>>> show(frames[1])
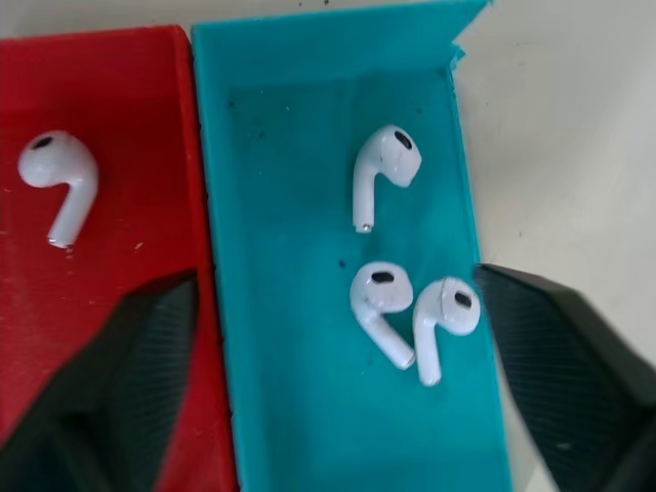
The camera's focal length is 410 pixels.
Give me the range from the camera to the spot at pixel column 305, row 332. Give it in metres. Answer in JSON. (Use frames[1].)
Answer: {"estimate_m": 0.142}
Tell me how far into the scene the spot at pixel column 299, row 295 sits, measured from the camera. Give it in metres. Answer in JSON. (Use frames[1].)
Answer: {"estimate_m": 0.143}
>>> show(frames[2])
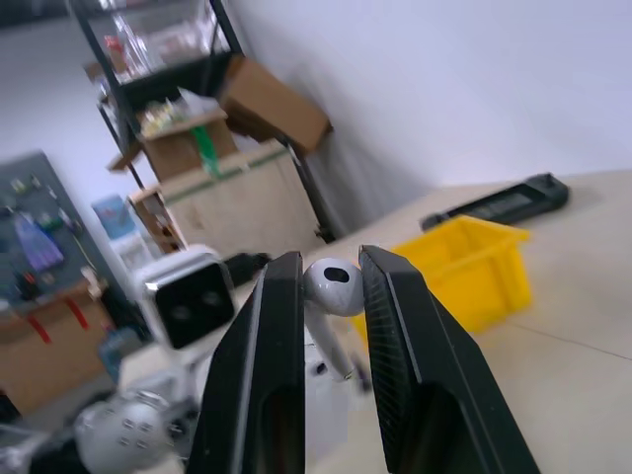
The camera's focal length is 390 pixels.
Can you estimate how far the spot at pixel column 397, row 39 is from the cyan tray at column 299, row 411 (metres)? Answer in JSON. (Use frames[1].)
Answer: {"estimate_m": 0.129}
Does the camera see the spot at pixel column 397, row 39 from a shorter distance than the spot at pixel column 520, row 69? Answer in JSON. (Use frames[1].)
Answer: {"estimate": true}
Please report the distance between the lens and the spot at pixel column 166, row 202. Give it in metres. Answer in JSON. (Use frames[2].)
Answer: {"estimate_m": 1.058}
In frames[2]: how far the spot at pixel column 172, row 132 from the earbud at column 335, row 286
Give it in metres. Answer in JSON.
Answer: {"estimate_m": 1.014}
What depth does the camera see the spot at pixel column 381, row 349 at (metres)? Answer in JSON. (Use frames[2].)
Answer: {"estimate_m": 0.073}
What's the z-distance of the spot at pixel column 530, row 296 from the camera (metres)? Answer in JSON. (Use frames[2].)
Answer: {"estimate_m": 0.387}
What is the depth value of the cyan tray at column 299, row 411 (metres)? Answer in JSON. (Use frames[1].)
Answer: {"estimate_m": 0.143}
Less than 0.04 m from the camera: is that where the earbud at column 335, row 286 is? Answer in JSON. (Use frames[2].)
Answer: {"estimate": false}
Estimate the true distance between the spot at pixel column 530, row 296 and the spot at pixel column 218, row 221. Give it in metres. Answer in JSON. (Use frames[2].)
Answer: {"estimate_m": 0.887}
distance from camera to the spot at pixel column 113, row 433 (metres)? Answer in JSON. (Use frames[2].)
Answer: {"estimate_m": 0.256}
